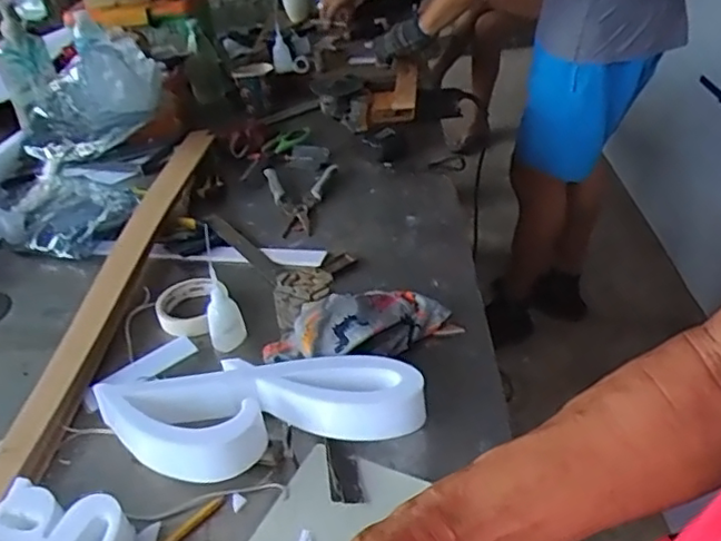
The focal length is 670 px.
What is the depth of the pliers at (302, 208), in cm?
106.4
